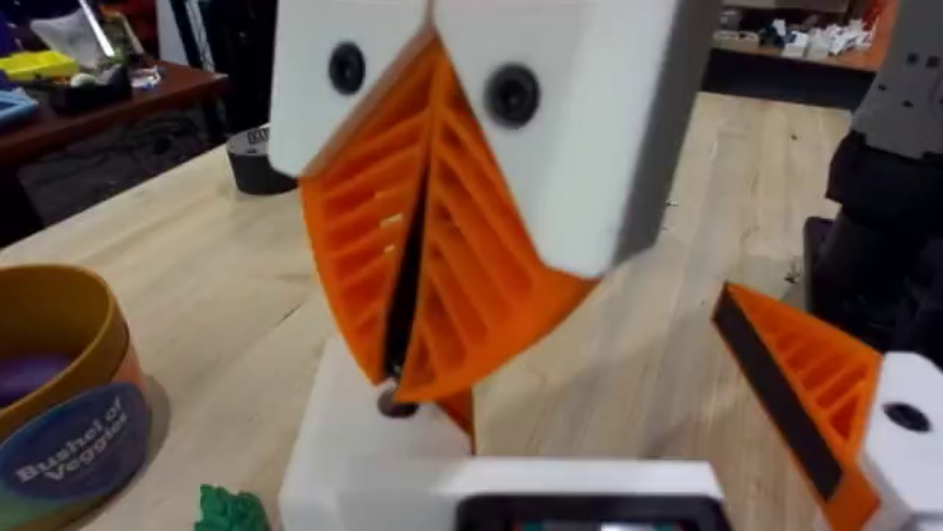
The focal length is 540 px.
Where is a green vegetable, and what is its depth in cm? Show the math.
Position in the image: (229, 508)
Edges: (199, 507), (264, 507)
Size in pixels = 264 - 199 = 65 px
Real size ≈ 3.3 cm
Distance = focal length · real size / size in pixels = 540 · 3.3 / 65 = 27.4 cm
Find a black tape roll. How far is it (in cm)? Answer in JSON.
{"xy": [258, 160], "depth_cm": 59.1}
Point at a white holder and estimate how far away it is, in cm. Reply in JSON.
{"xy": [346, 444], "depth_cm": 12.0}
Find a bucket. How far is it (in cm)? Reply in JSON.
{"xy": [74, 288], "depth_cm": 33.6}
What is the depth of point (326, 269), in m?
0.157
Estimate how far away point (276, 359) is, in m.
0.403
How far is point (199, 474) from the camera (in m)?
0.325
